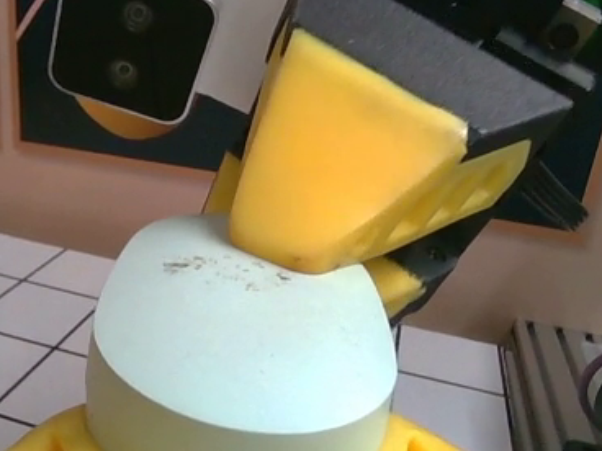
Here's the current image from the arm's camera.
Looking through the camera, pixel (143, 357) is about 2.8 inches away.
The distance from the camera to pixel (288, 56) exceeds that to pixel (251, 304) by 0.9 inches.
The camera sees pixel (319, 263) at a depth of 4.0 inches.
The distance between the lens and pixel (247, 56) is 7.1 inches.
